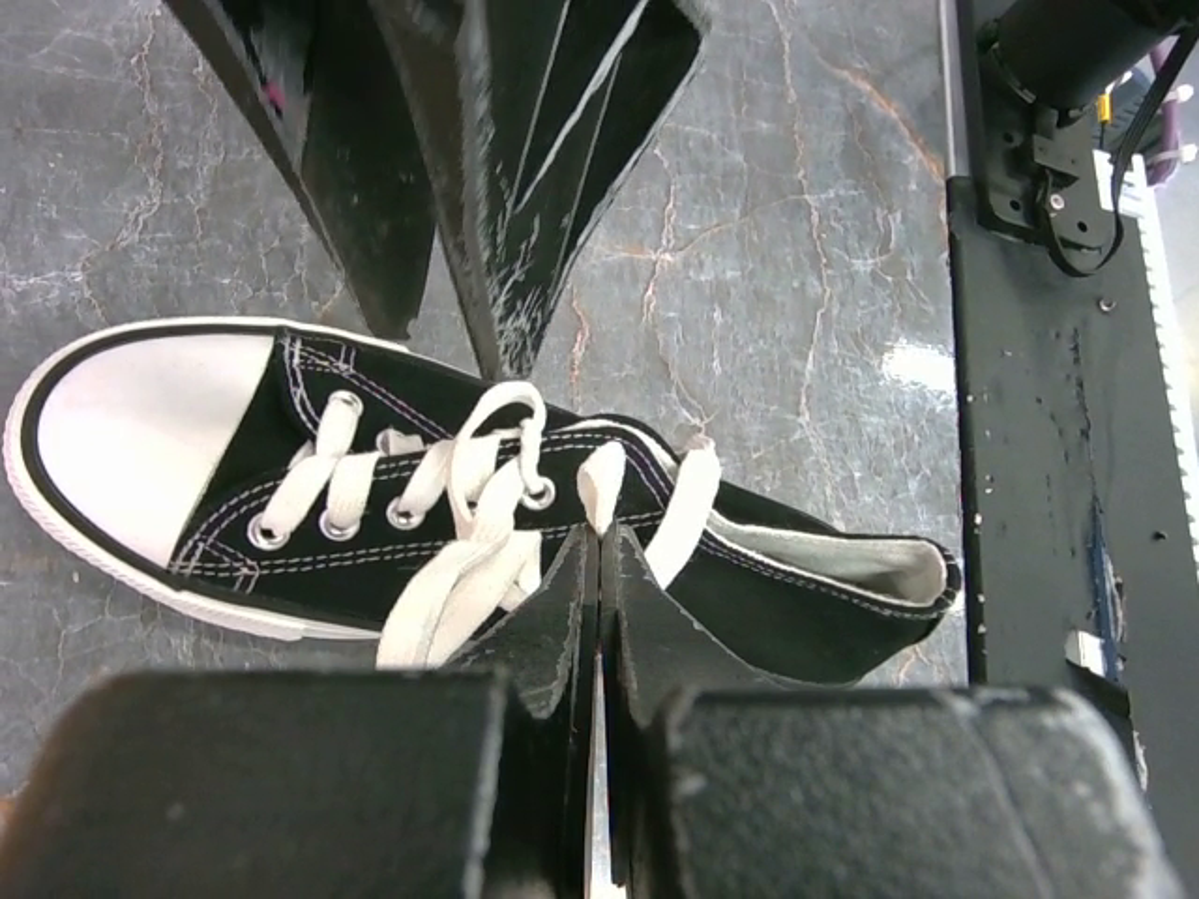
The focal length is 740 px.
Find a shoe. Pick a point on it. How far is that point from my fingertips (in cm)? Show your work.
Where the fingertips would meet: pixel (601, 544), depth ≈ 14.9 cm
Shoe: pixel (272, 476), depth ≈ 18.1 cm
Ahead = object depth - fingertip depth = 18.1 - 14.9 = 3.2 cm
Right of the fingertips ≈ -8.2 cm
Down from the fingertips ≈ -1.3 cm
Straight-line distance = √(ahead² + right² + down²) = √(3.2² + (-8.2)² + (-1.3)²) = 8.9 cm
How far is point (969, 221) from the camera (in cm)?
34.6
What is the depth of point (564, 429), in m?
0.191
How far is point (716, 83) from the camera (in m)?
0.327
